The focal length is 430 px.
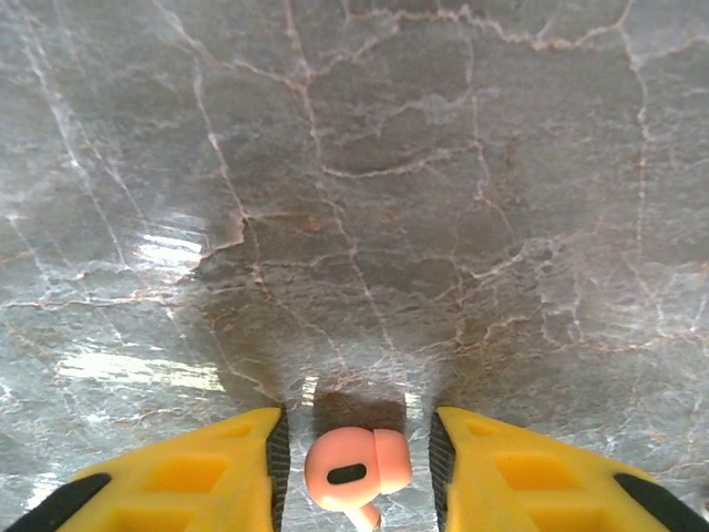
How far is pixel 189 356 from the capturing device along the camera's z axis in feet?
0.274

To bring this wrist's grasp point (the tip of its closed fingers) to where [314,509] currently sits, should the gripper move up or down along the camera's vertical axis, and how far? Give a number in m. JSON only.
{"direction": "down", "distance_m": 0.028}

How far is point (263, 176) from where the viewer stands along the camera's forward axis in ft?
0.212

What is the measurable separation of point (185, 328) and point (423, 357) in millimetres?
45

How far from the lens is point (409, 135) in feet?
0.200

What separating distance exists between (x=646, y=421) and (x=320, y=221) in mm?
81

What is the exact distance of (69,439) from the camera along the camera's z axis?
0.320ft

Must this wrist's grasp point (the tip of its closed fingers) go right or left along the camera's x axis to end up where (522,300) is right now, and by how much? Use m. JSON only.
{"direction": "right", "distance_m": 0.028}

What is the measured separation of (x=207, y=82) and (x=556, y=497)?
7.3 centimetres

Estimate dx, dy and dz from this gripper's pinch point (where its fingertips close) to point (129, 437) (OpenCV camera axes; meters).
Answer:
(-0.052, 0.004, 0.003)

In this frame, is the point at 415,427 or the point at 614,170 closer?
the point at 614,170

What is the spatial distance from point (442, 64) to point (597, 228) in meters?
0.036

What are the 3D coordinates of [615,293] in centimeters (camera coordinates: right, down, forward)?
(4.4, 0.5, 7.4)

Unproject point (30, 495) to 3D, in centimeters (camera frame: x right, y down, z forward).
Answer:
(-8.3, 5.9, 10.9)

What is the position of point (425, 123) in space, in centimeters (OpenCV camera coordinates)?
(0.9, -1.9, 6.0)

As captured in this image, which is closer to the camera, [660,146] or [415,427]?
[660,146]

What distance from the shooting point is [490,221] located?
68 millimetres

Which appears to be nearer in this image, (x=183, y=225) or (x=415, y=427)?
(x=183, y=225)

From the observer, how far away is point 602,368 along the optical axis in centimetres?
8.3

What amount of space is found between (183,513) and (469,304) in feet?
0.175

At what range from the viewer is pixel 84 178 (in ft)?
0.214

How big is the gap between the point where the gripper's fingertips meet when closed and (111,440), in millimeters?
57

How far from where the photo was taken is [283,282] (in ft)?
0.243

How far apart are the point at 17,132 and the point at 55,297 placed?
1.17 inches

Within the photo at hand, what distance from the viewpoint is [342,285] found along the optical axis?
0.243 feet
